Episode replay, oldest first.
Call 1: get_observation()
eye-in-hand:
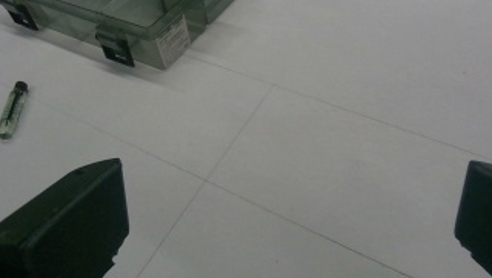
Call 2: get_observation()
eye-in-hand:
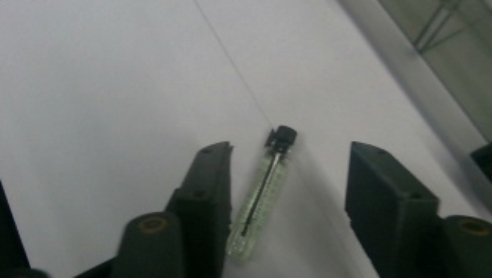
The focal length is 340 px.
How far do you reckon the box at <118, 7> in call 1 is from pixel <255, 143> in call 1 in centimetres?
My estimate is 15.5 centimeters.
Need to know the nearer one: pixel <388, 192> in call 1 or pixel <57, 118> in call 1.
Pixel <388, 192> in call 1 is the nearer one.
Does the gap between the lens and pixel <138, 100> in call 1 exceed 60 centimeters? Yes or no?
no
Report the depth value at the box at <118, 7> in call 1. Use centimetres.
It's about 26.7 centimeters away.
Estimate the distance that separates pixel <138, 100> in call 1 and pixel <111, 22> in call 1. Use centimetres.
Around 5.9 centimeters, point to point.
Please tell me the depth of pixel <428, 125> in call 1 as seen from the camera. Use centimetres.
It's about 22.1 centimeters away.
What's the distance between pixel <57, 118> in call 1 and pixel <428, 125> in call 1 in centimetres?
Just about 26.5 centimeters.
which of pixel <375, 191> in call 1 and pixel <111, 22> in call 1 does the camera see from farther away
Pixel <111, 22> in call 1 lies farther out.
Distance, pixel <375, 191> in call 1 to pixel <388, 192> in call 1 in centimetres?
Estimated: 0.7 centimeters.
